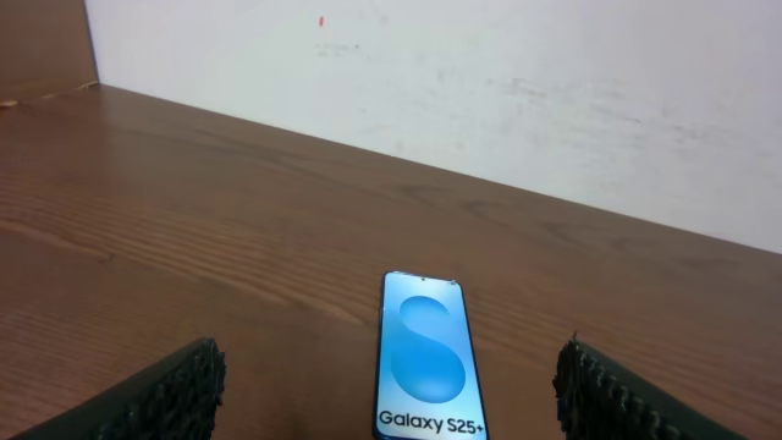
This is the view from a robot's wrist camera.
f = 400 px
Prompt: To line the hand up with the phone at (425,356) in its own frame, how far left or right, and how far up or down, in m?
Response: 0.024 meters to the right; 0.151 meters down

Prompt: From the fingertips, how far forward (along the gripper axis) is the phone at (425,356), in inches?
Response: 6.0 inches

